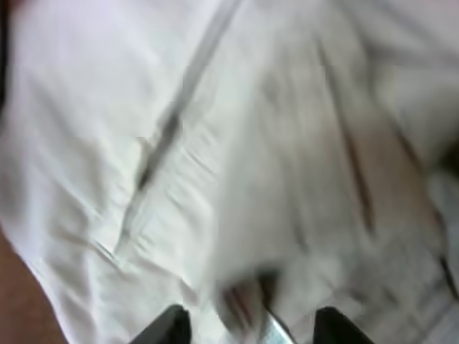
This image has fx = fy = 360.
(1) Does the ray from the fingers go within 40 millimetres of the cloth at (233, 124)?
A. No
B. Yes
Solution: B
